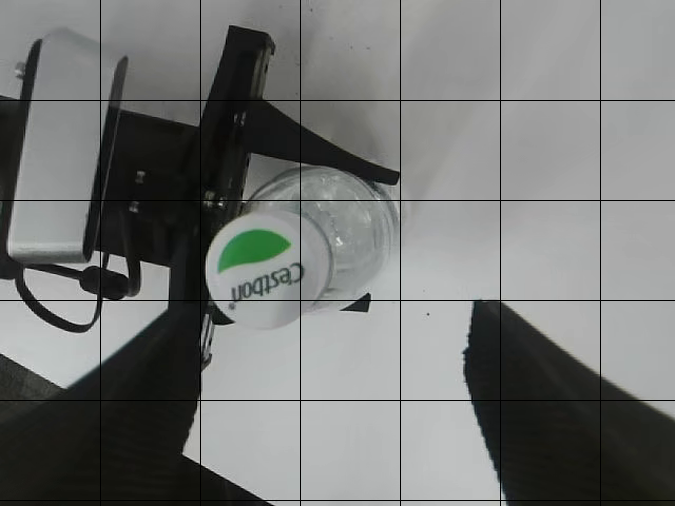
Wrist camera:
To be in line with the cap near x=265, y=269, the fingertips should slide 1.9 centimeters left.
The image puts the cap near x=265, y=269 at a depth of 14.4 centimeters.
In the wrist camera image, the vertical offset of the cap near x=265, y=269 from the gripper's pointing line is 0.5 centimeters up.
